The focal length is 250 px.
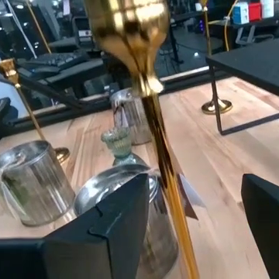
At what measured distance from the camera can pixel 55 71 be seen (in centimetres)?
106.4

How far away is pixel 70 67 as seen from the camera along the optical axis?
1.132 metres

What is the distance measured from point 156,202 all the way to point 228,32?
8.192ft

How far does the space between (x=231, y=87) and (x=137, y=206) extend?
62.4cm

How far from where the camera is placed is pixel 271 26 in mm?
3145

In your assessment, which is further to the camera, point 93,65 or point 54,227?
point 93,65

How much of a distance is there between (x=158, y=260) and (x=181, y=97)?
50.1 cm

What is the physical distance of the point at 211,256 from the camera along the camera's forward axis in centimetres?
23.9

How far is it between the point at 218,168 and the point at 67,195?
8.74 inches

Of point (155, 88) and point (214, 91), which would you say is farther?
point (214, 91)

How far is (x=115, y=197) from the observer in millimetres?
82

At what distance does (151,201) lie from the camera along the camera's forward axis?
20.6 cm

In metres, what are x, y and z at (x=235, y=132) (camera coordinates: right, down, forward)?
(0.172, -0.013, 0.432)

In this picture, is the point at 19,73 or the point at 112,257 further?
the point at 19,73

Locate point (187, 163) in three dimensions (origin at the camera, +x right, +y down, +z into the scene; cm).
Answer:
(7.6, 3.7, 39.1)

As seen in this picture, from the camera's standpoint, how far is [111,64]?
2.189 feet

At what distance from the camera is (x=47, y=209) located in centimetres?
35.3
